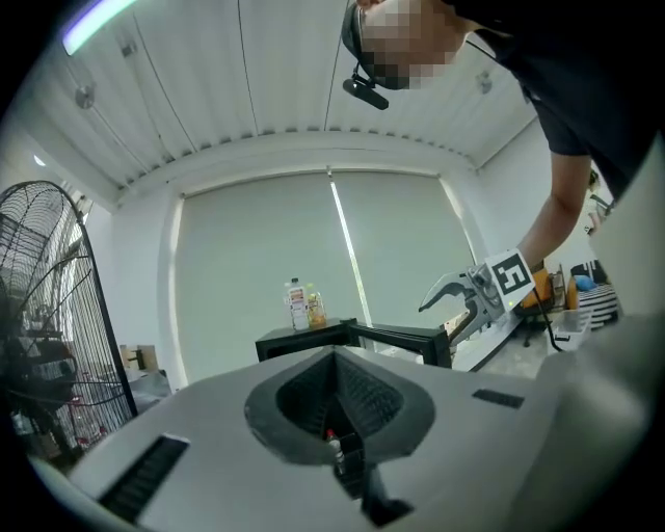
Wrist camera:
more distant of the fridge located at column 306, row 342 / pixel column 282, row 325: pixel column 282, row 325
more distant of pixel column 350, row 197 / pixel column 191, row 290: pixel column 350, row 197
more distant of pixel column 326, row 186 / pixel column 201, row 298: pixel column 326, row 186
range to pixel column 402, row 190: 174 centimetres
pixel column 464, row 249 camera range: 168 centimetres
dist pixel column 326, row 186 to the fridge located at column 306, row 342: 158 centimetres
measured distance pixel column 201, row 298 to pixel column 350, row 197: 178 centimetres
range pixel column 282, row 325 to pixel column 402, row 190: 202 centimetres
